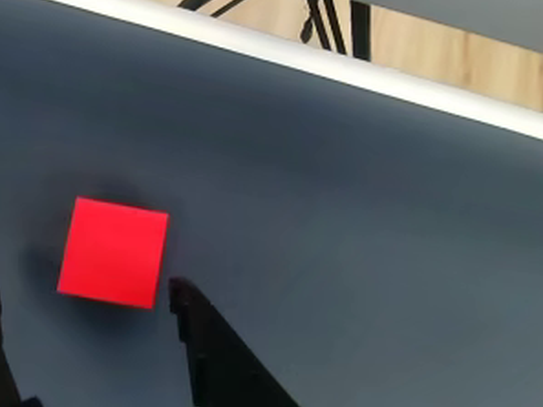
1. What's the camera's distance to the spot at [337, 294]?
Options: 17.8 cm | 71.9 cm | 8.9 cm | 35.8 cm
17.8 cm
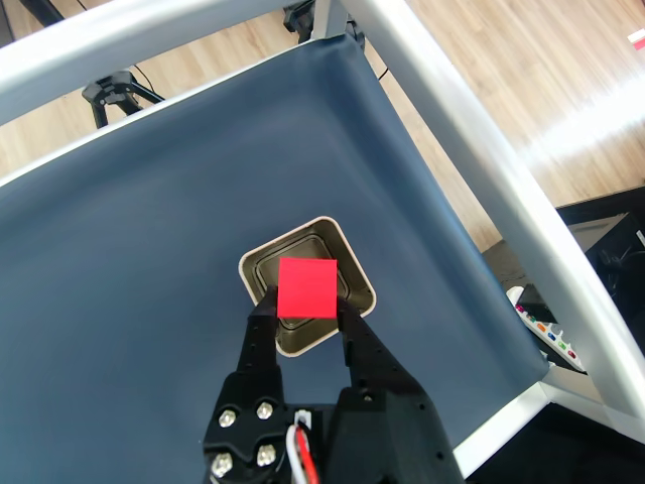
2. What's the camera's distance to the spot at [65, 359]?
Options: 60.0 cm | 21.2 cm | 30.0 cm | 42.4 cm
21.2 cm
